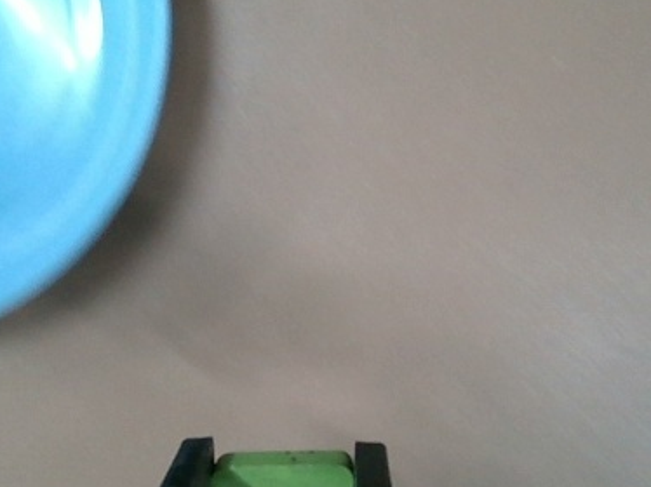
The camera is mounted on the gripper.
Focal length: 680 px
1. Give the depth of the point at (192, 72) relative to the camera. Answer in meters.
0.23 m
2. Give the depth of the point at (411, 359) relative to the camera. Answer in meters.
0.23 m
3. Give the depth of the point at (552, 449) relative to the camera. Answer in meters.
0.23 m
